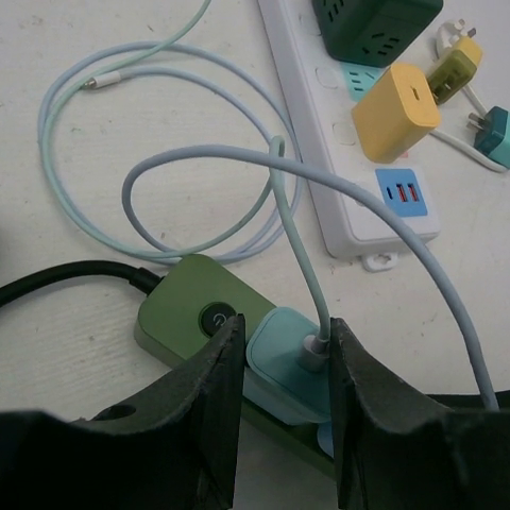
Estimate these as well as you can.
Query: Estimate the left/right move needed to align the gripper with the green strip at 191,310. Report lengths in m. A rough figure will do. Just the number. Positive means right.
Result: -0.04
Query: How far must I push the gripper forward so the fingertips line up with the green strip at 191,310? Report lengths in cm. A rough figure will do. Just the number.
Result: 2
